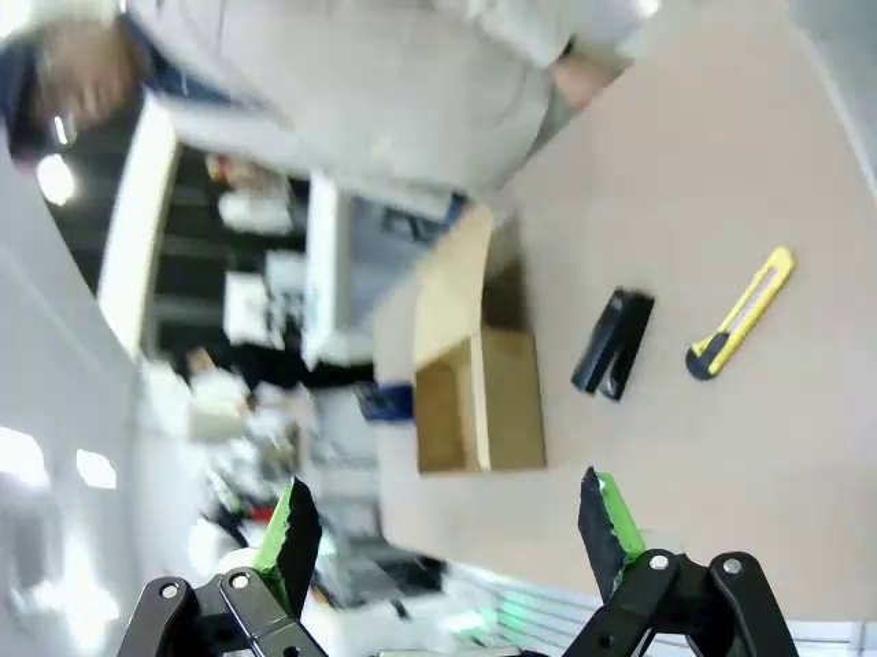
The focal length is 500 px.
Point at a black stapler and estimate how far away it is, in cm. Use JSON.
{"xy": [620, 329], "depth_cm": 48.4}
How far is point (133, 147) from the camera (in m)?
6.144
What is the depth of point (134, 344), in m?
5.570
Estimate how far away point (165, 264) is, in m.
6.288
